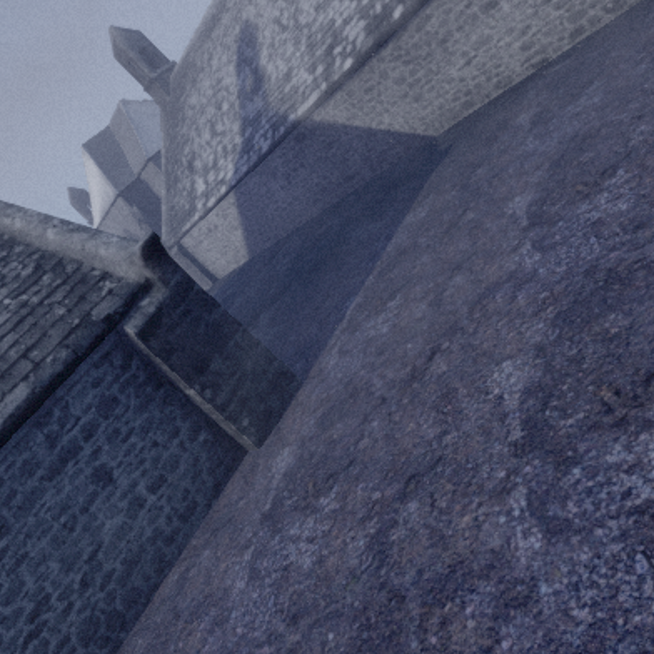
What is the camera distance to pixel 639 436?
380cm

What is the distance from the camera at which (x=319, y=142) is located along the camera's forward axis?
1602 centimetres

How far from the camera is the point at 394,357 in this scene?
6976 mm

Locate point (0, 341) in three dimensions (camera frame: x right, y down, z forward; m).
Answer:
(-4.61, 0.18, 7.25)

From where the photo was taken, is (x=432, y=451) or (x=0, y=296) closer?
(x=432, y=451)

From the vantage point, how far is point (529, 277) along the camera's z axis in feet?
19.7

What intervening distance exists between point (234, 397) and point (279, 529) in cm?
226

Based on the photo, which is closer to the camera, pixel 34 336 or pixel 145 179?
pixel 34 336

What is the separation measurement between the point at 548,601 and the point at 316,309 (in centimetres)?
772

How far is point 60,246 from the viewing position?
8.17 metres

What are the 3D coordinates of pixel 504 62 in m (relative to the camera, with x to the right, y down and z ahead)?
(3.96, -5.95, 11.56)

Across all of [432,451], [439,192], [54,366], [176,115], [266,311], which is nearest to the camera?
[432,451]

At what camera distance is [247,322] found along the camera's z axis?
47.7ft

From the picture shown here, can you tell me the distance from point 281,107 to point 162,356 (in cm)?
1163

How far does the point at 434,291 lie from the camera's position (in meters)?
7.47

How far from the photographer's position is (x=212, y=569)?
6637mm

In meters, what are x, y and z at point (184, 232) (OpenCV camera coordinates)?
(-6.72, -4.49, 24.12)

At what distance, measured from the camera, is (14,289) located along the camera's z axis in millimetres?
7862

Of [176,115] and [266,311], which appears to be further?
[176,115]

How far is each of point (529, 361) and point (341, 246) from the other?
27.5 ft

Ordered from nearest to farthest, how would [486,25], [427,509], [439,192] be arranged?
[427,509] < [439,192] < [486,25]

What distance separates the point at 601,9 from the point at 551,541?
34.2 ft

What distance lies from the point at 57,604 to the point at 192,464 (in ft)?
7.20
